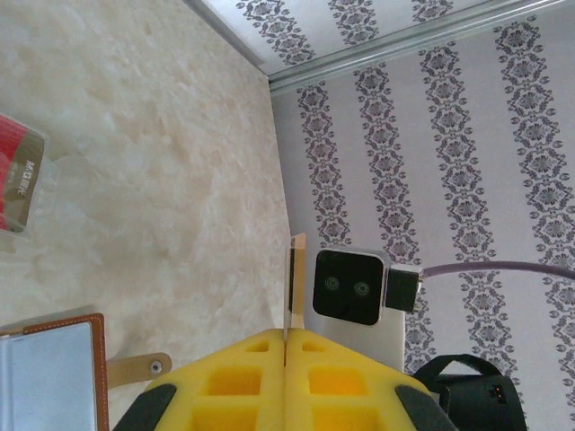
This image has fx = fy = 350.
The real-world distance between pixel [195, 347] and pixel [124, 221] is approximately 163 mm.
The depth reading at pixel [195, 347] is 392 mm.
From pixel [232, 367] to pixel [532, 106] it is 768 mm.
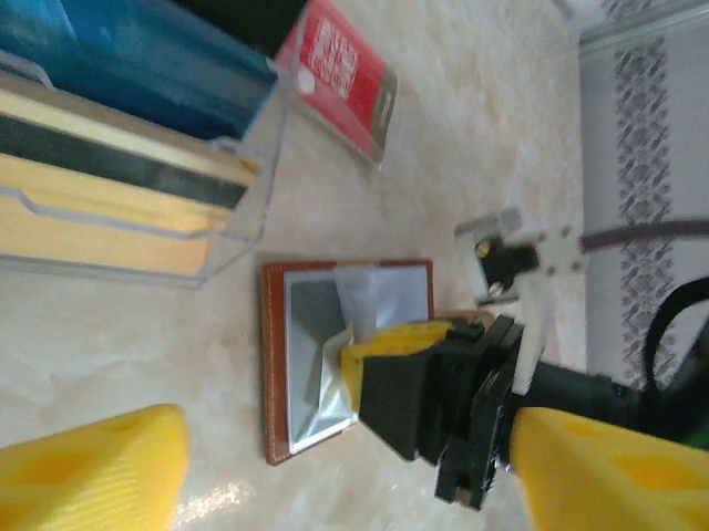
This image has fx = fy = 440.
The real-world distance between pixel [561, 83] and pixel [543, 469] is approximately 679 mm.
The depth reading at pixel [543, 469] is 80 mm.
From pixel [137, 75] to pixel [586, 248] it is 165 mm.
